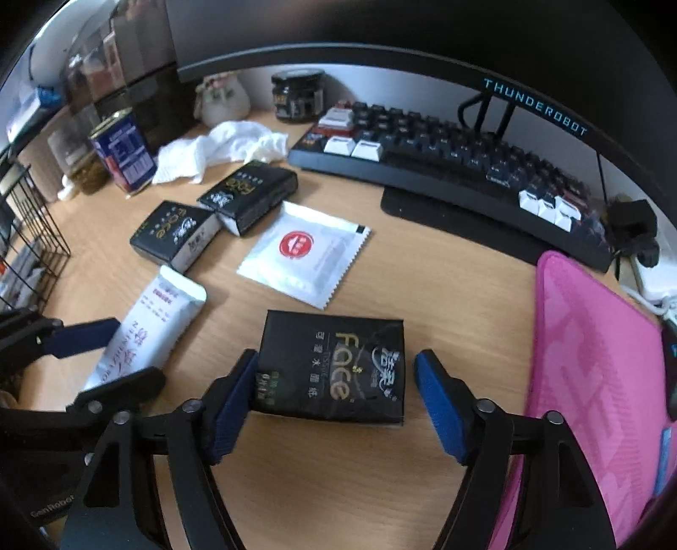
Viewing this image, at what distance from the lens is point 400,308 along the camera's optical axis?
0.451 feet

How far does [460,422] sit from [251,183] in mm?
181

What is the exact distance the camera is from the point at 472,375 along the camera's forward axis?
116mm

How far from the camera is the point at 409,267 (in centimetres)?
15.1

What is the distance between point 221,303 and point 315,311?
5.5 centimetres

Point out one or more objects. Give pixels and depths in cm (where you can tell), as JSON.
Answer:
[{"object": "dark keyboard", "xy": [444, 156], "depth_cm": 17.6}, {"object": "pink mat", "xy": [592, 359]}]

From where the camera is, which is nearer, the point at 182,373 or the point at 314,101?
the point at 182,373

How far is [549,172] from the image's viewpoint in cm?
17.3

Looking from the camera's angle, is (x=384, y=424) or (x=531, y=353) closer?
(x=384, y=424)

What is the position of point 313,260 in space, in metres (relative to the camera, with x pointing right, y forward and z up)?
(-0.014, 0.150, 0.014)

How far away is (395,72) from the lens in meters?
0.215

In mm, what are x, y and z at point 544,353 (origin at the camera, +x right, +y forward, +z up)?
(122, 114, -41)

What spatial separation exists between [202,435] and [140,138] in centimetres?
28.1

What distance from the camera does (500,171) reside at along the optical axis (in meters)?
0.170

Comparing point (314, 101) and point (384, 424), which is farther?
point (314, 101)

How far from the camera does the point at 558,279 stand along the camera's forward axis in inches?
5.46

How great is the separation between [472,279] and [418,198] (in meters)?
0.074

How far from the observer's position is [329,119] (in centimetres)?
20.9
